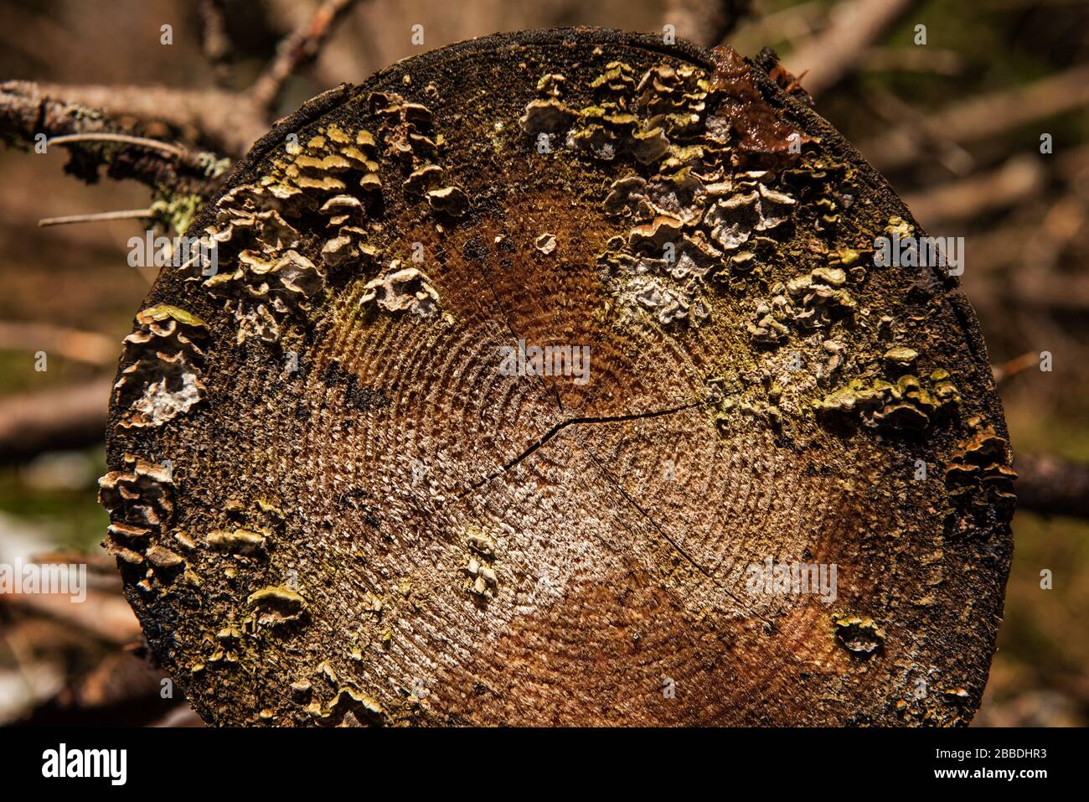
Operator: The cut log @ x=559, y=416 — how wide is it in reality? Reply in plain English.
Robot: Probably around 23.8 cm.
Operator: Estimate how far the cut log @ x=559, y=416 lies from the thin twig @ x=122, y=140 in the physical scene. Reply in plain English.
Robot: Straight line: 17.1 cm.
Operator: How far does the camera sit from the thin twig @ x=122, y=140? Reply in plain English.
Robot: 27.4 cm.
